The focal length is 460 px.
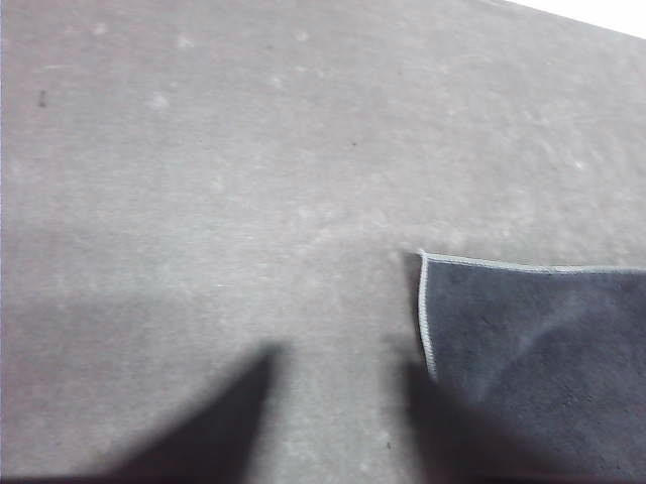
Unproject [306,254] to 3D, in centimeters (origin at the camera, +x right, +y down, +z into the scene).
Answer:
(-2.2, 1.0, 33.5)

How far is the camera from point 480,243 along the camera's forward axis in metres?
0.401

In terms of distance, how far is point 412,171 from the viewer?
416mm

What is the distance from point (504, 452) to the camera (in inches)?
3.00

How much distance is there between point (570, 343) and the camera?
0.377m

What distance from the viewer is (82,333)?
10.25 inches

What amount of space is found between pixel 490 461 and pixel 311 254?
26.3cm

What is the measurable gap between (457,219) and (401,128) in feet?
0.345

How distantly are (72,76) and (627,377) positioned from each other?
0.497 m

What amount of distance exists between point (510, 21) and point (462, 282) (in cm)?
43.5

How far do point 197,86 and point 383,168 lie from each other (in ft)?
0.559

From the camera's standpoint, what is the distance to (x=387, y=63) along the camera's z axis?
1.586 ft

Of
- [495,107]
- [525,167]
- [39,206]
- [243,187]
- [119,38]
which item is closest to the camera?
[39,206]

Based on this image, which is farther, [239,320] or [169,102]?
[169,102]

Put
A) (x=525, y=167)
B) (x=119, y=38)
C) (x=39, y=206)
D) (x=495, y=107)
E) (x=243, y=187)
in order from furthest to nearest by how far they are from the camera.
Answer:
(x=495, y=107), (x=525, y=167), (x=119, y=38), (x=243, y=187), (x=39, y=206)

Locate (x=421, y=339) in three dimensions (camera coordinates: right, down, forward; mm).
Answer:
(62, 71, 333)

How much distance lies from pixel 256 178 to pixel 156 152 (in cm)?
7.3

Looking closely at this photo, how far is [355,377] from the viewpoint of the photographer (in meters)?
0.302

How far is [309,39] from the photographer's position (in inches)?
18.05

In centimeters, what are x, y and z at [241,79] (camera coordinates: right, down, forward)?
(-8.2, -14.1, 40.1)

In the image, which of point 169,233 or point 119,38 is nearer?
point 169,233

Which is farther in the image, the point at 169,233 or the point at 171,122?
the point at 171,122

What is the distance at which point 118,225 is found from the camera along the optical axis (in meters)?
0.299
